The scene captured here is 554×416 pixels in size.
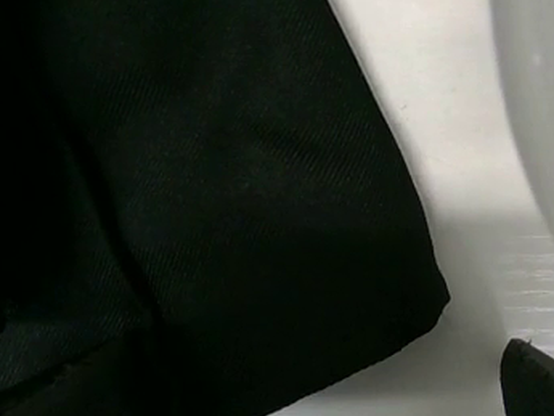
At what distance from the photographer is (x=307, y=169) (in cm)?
13.4

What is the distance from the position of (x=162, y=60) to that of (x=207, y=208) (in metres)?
0.032

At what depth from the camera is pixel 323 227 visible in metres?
0.135

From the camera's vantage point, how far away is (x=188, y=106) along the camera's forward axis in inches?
5.37

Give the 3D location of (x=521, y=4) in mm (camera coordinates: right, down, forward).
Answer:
(51, -42, 131)

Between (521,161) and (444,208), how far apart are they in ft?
0.064

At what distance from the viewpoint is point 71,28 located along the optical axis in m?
0.137

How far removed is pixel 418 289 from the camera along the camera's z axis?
5.40 inches

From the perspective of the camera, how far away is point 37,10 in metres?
0.138

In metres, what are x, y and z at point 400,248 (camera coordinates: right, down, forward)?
(0.027, 0.009, 0.136)

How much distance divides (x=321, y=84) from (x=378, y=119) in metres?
0.014

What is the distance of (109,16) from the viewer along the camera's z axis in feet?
0.447

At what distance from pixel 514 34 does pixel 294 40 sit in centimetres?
4.6

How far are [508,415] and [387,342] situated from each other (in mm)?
32

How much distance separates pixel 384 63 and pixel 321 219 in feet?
0.118

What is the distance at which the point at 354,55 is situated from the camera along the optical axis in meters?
0.136

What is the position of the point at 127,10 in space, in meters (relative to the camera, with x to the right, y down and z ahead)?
(-0.030, -0.040, 0.136)

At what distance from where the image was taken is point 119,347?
0.140 meters
